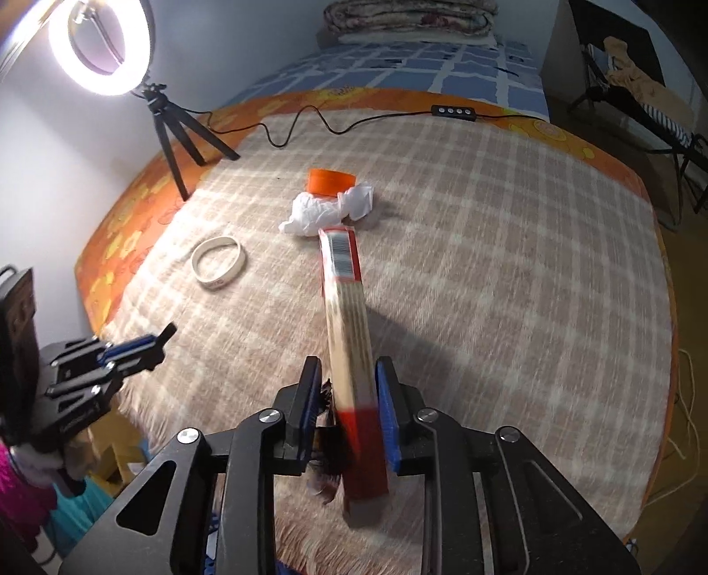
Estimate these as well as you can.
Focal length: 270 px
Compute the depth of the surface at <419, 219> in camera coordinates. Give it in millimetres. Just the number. 239
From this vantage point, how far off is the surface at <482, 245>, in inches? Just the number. 8.4
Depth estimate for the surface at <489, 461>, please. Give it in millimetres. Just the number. 60
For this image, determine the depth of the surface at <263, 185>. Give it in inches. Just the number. 12.5
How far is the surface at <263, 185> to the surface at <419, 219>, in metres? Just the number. 0.204
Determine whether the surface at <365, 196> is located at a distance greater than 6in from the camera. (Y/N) Y
